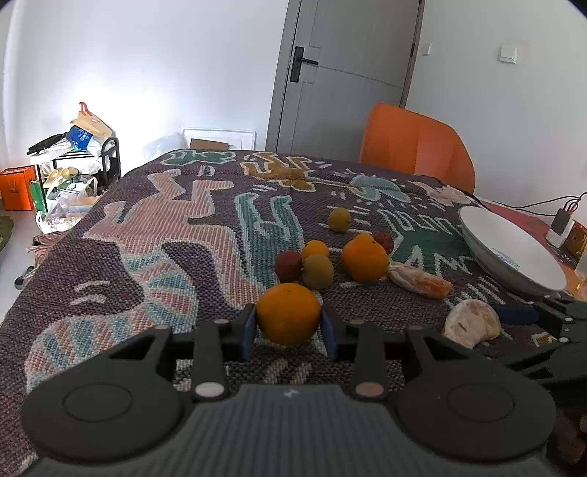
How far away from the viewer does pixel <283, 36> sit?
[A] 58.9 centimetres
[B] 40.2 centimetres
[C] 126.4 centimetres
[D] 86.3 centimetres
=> C
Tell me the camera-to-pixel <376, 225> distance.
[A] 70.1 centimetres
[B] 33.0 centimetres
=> B
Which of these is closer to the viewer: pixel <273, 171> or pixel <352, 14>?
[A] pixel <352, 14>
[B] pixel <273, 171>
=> B
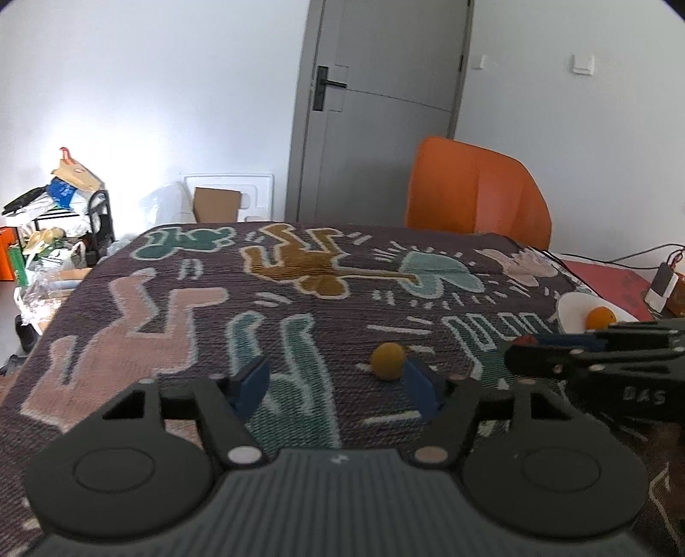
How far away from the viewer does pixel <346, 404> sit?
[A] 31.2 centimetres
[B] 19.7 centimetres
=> B
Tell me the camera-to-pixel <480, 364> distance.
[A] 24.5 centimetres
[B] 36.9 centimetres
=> A
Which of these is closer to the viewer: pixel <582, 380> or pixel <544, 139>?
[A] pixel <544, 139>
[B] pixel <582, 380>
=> B
